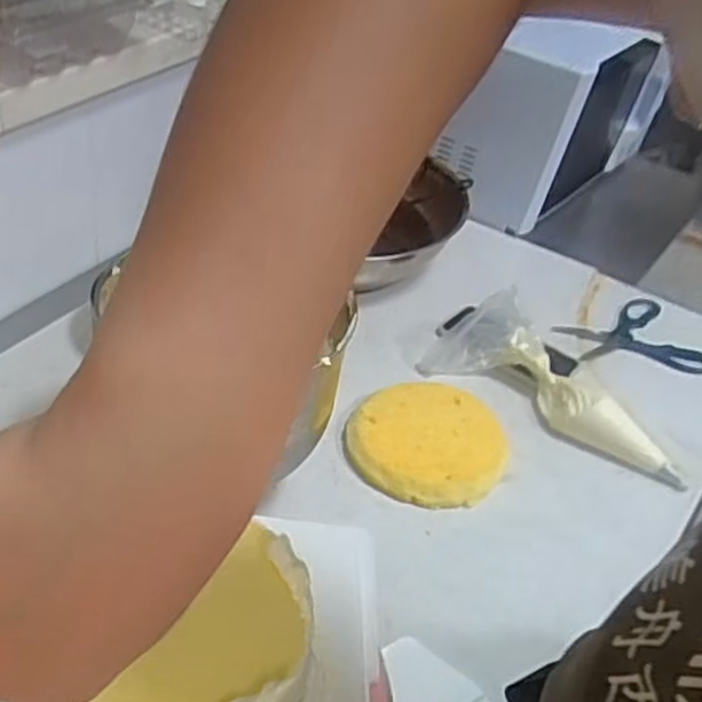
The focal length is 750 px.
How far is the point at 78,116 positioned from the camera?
0.90 m

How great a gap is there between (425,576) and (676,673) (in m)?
0.41

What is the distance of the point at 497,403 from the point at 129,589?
2.581 feet

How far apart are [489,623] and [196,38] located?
783mm

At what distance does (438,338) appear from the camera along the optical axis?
101.8cm

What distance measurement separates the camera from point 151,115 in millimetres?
1016

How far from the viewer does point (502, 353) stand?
0.99 metres

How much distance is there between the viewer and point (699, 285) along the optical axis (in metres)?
2.35

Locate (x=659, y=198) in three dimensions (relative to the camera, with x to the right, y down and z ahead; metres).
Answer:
(0.550, -0.269, 1.615)

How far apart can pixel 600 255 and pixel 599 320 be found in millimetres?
552

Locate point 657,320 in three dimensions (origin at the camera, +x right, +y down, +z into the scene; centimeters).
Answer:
(39.5, -3.0, 113.7)

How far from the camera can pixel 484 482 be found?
82.6 centimetres

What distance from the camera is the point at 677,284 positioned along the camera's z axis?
2.36 m

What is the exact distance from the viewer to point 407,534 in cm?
76.5

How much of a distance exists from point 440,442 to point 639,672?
488mm

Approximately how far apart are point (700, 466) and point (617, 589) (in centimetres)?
28.2

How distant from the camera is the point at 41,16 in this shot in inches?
33.44

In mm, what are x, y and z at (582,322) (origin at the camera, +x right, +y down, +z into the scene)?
(299, -29, 1131)
